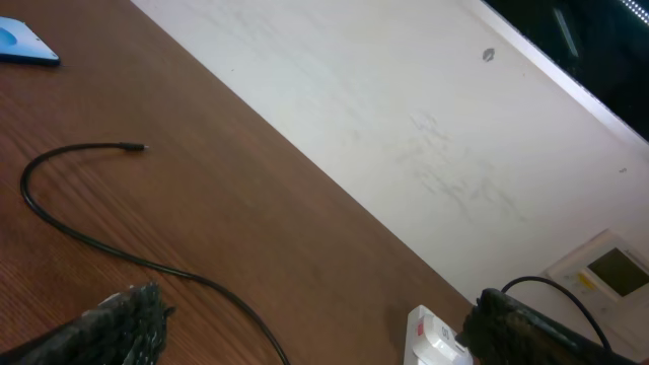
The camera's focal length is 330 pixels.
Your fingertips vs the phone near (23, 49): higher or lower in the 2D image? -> The fingertips are lower in the 2D image.
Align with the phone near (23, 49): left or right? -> Easy: left.
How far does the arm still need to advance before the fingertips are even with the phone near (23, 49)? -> 30.6 cm or so.
